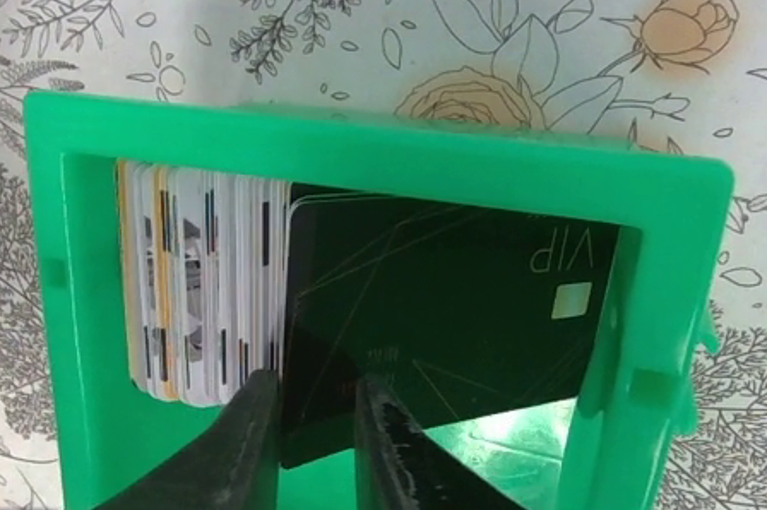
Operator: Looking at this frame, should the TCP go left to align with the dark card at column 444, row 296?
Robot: no
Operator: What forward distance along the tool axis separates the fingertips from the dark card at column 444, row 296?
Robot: roughly 0.5 in
